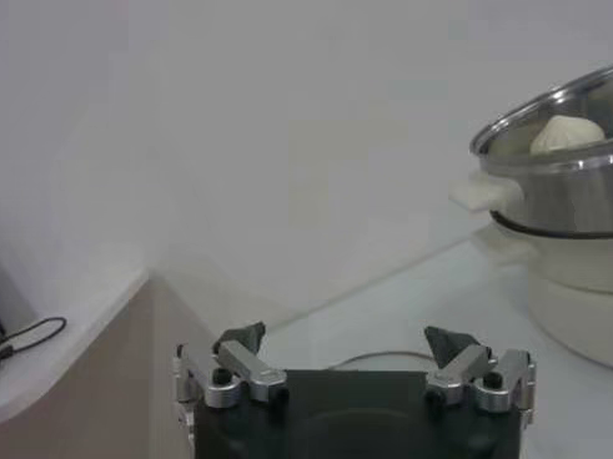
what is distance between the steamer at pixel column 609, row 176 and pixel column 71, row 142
28 in
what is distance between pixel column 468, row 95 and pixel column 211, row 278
21 in
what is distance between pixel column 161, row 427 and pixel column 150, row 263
13 in
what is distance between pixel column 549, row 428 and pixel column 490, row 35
22 in
